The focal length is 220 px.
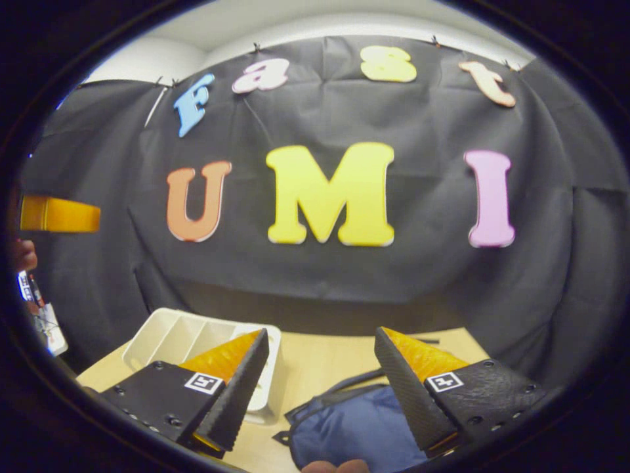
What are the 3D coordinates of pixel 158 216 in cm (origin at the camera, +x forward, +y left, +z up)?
(71.0, 63.3, 11.1)

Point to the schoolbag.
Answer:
(354,426)

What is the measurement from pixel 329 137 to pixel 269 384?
67.9cm

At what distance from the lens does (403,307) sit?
555mm

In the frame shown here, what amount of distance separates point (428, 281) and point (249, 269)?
1.764 feet

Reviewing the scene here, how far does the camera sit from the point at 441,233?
1.656 ft

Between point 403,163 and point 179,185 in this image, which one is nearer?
point 403,163

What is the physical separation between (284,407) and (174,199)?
0.83m

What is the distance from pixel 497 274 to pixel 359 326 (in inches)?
18.69

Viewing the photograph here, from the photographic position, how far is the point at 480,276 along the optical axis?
1.588 ft

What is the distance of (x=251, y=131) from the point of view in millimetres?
629

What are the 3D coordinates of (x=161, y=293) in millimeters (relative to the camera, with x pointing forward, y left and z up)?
(741, 674, -260)

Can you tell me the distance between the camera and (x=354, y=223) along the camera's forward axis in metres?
0.58

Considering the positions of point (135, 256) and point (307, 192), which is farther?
point (135, 256)

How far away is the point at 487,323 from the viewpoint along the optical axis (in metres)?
0.49

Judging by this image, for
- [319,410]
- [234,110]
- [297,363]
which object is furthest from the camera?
[234,110]

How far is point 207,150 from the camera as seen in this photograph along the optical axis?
2.122 ft

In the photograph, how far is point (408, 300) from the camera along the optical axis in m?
0.55
